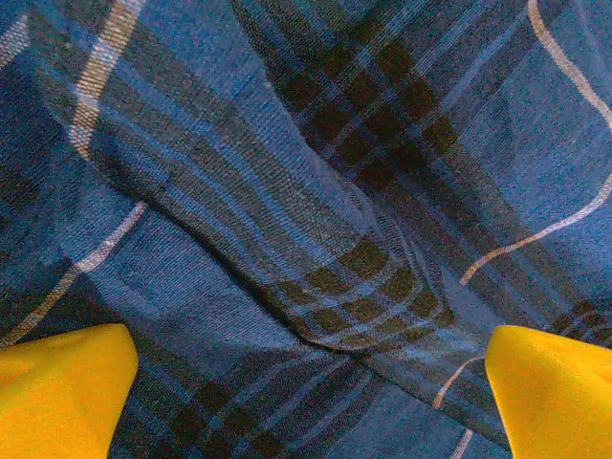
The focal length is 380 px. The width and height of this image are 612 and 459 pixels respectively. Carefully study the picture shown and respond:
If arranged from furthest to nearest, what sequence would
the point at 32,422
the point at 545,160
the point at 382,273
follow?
the point at 545,160, the point at 382,273, the point at 32,422

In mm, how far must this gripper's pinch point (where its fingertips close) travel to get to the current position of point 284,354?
12

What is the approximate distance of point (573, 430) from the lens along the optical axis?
66 mm

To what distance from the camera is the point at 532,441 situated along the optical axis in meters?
0.08

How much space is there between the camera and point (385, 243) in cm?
9.0

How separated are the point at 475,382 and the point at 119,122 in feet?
0.42

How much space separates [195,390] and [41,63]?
0.08 meters

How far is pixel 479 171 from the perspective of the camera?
0.10 meters

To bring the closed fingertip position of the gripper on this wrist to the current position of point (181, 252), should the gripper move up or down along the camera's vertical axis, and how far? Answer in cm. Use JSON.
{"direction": "up", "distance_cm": 2.4}

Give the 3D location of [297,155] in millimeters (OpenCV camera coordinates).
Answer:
(-1, -15, 75)

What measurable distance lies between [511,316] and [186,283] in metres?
0.11

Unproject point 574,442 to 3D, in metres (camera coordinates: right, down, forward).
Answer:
(0.048, 0.038, 0.066)

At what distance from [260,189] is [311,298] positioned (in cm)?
3.1

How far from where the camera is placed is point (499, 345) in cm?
8.9

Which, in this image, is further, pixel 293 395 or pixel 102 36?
pixel 293 395

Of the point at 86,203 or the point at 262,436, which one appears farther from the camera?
the point at 262,436

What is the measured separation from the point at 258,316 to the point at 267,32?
0.216 ft

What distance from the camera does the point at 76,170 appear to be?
0.08 metres

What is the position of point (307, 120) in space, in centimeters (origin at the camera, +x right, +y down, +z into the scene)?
(0.1, -2.6, 9.1)

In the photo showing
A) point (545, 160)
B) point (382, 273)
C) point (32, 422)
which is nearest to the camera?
point (32, 422)

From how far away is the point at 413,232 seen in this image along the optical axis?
107 millimetres

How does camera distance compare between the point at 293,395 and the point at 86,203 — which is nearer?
the point at 86,203

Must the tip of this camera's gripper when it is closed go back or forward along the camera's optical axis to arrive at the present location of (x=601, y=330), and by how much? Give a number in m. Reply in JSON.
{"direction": "forward", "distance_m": 0.042}

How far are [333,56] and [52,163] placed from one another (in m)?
0.07

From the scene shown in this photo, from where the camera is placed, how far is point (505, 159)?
0.10 meters

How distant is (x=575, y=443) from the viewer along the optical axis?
0.07 meters

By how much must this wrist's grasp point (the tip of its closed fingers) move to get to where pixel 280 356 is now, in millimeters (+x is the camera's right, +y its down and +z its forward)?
(-8, 6, 9)
